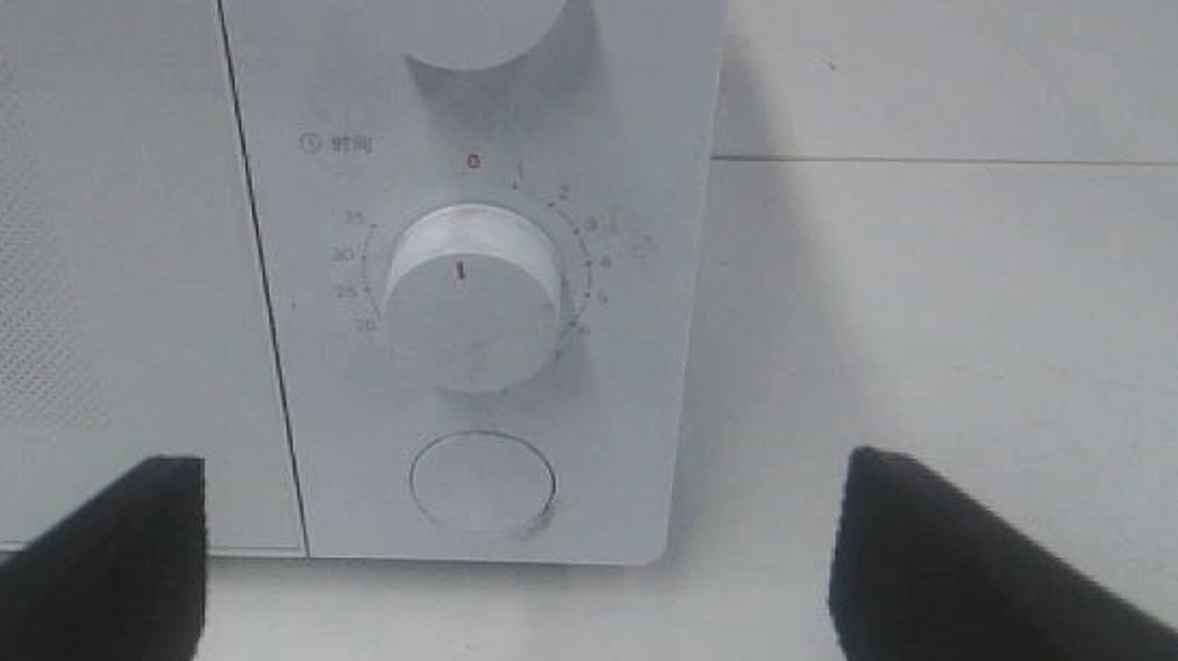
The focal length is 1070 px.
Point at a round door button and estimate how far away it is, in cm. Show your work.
Pixel: (481, 479)
Opposite edges: (410, 484), (554, 484)
Size in the image = 554 - 410 = 144 px
Real size: about 3.5 cm
Distance = focal length * real size / size in the image = 1070 * 3.5 / 144 = 26.0 cm
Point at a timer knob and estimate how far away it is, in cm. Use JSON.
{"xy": [472, 296], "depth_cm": 21.6}
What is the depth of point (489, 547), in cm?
27.8
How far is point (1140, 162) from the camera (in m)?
0.490
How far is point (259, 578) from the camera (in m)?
0.295
